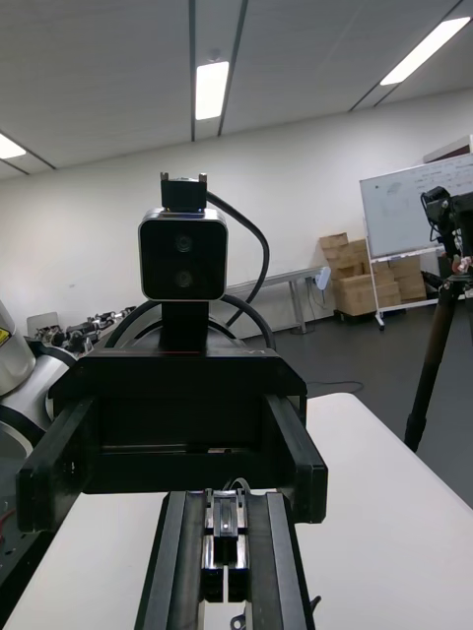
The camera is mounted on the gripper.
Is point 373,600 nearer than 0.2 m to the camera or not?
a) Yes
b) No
b) No
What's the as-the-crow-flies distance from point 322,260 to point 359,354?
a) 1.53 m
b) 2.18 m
a) 1.53 m
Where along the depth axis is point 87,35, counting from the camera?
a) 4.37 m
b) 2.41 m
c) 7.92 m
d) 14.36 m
b) 2.41 m
